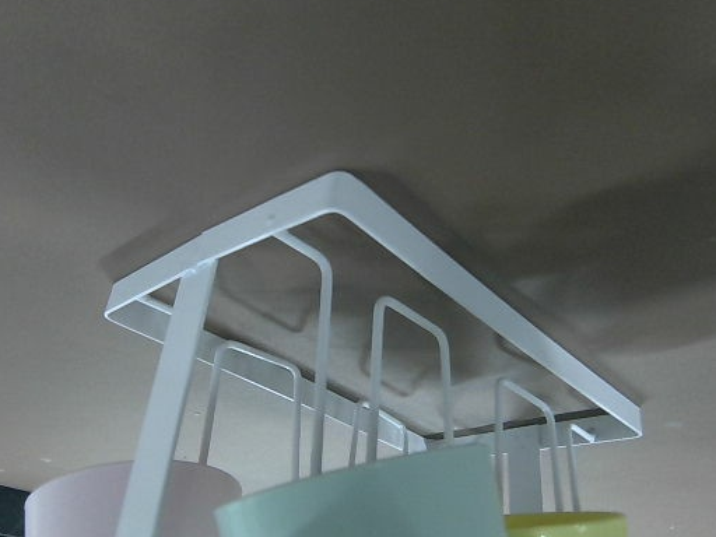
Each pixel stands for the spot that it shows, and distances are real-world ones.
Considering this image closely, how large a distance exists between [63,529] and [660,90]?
0.702 ft

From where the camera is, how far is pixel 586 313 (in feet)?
0.827

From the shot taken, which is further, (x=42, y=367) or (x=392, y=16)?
(x=42, y=367)

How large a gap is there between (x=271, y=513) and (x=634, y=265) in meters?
0.147

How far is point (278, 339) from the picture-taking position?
0.983 ft

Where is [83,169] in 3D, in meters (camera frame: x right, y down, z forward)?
(-0.087, -0.031, 0.208)

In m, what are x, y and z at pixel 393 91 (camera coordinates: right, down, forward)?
(0.009, -0.045, 0.166)

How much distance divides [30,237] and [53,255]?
0.49 inches

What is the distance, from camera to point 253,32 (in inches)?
6.11

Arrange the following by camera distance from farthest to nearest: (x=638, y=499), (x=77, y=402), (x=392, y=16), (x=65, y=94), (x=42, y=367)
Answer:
(x=638, y=499) > (x=77, y=402) > (x=42, y=367) > (x=65, y=94) > (x=392, y=16)

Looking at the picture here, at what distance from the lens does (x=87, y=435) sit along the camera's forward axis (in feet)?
1.579

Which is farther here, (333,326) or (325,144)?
(333,326)

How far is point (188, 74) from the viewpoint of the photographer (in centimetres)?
16.9

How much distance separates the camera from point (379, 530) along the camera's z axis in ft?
0.456

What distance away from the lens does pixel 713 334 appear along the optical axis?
25.5 cm

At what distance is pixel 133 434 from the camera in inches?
18.38

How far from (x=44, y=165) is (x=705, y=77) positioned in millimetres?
189

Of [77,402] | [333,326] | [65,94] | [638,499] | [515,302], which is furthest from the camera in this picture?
[638,499]

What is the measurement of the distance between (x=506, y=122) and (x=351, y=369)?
0.586 ft

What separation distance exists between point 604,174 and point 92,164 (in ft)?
0.503

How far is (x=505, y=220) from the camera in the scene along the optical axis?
0.207m

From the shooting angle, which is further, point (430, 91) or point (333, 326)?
point (333, 326)

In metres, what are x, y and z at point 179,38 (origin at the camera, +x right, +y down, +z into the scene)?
(-0.043, -0.055, 0.159)
